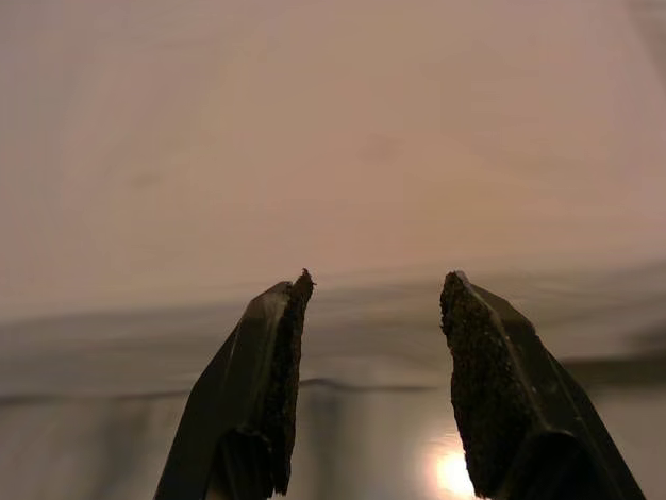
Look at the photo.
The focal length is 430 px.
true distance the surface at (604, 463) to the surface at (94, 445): 0.937 m
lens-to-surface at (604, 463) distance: 0.062 m
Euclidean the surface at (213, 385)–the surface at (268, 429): 0.012 m
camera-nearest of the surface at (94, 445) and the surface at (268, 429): The surface at (268, 429)
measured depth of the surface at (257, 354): 0.076 m
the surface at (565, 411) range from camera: 0.067 m
